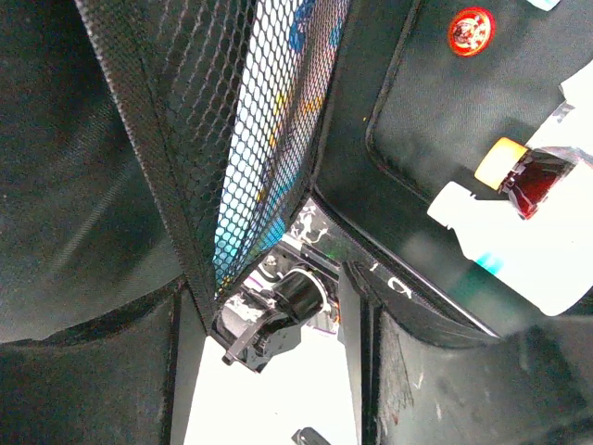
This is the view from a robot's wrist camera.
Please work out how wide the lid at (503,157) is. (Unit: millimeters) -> 16 millimeters
